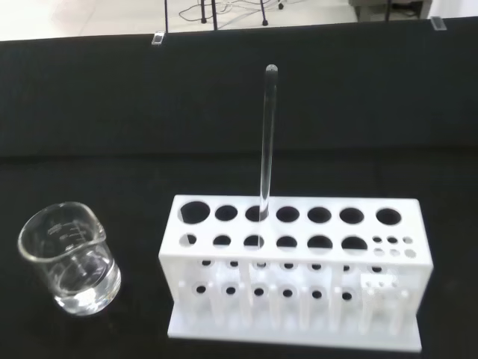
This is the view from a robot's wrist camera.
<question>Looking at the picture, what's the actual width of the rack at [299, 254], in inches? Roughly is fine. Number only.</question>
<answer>5</answer>
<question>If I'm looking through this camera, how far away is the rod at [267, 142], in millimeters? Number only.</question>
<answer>344</answer>
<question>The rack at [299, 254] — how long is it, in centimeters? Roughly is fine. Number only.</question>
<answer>23</answer>
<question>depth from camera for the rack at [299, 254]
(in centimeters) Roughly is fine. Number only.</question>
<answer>38</answer>
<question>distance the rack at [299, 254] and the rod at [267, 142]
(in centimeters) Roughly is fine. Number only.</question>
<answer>10</answer>
